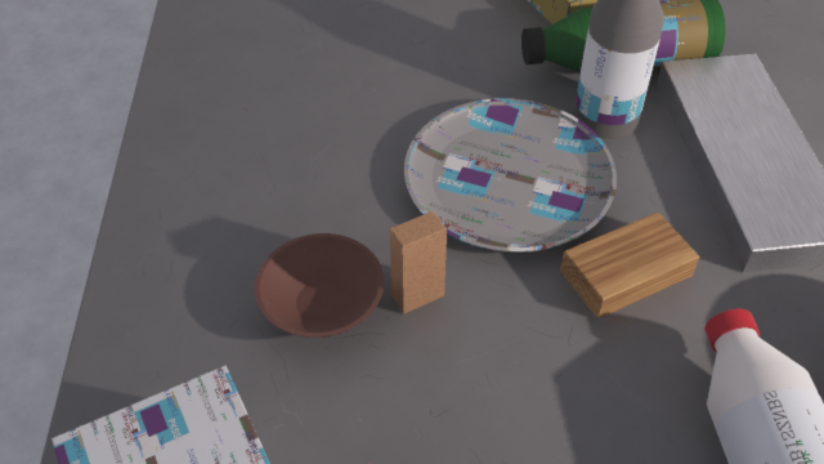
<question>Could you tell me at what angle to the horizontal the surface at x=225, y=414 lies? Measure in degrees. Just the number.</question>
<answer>0</answer>
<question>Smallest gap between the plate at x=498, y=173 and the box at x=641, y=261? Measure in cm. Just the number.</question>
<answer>1</answer>
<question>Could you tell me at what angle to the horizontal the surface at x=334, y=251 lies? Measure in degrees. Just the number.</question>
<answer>46</answer>
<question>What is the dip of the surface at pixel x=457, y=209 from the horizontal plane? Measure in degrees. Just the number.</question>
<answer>0</answer>
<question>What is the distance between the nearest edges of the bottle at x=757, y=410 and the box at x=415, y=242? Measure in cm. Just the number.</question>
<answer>17</answer>
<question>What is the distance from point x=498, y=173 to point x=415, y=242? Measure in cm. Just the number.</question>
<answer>16</answer>
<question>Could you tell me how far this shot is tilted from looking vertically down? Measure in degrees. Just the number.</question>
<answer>40</answer>
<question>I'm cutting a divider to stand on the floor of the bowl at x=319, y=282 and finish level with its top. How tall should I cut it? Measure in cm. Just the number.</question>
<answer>2</answer>
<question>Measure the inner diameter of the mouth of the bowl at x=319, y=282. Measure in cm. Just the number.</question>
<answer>8</answer>
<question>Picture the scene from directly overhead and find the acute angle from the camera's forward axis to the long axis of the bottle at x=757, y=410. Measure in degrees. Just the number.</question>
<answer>7</answer>
